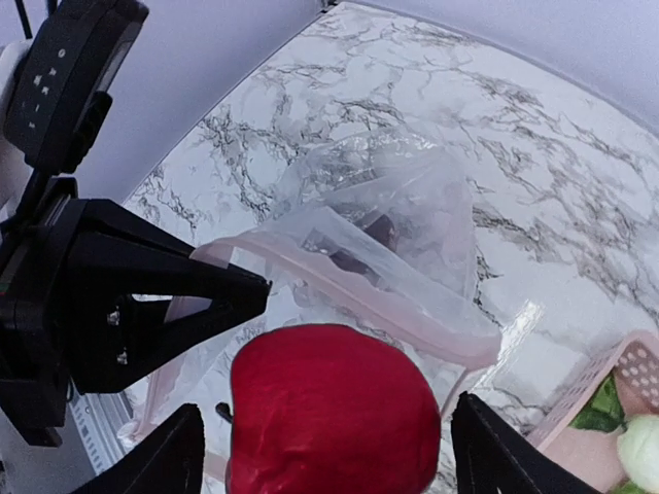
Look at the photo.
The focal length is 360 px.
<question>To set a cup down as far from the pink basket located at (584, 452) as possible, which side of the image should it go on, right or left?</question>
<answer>Left.</answer>
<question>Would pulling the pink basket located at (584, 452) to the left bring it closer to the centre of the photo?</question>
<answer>Yes.</answer>
